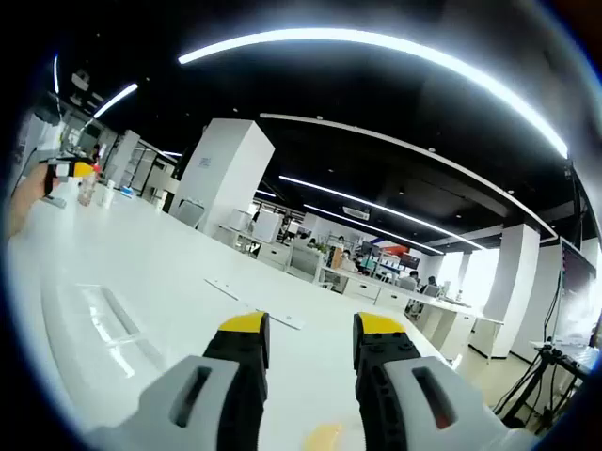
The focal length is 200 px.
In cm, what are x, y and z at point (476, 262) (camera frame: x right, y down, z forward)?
(443.3, 91.1, 393.4)

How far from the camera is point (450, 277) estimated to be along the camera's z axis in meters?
4.344

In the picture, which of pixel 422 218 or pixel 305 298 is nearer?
pixel 305 298

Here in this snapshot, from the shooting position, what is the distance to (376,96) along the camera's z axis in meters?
1.980

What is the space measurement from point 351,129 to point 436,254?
4051 millimetres

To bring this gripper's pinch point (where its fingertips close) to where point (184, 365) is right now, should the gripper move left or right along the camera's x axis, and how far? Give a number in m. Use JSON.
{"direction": "left", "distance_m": 0.057}

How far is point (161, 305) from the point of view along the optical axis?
9.98 inches

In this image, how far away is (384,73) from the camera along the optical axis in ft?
5.217

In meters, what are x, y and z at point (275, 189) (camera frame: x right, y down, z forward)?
(-0.974, -1.045, 5.092)

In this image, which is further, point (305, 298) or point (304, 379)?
point (305, 298)

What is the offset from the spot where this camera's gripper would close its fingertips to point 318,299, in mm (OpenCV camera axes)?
(14, 227, 634)

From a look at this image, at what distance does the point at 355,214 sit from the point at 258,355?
4.830m

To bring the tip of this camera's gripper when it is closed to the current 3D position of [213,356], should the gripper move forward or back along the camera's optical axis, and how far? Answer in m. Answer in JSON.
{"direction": "back", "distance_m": 0.067}

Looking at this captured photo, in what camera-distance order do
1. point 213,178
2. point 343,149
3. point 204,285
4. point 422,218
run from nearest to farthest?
point 204,285
point 213,178
point 343,149
point 422,218

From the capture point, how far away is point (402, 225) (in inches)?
184.46

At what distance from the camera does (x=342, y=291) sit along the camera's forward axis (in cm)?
234.1

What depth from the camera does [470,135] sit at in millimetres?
1747

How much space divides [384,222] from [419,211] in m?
0.957

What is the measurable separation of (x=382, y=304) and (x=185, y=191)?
355.5 centimetres

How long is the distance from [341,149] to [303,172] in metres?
1.629

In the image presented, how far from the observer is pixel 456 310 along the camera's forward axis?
2.016 metres

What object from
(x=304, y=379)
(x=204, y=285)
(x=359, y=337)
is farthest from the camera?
(x=204, y=285)

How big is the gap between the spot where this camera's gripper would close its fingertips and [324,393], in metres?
0.199

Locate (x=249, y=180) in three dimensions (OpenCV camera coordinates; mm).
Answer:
(-1168, -901, 3510)

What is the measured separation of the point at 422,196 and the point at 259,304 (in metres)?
4.110

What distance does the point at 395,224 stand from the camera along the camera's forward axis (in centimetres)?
470.3

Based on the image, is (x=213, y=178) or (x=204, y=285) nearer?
(x=204, y=285)
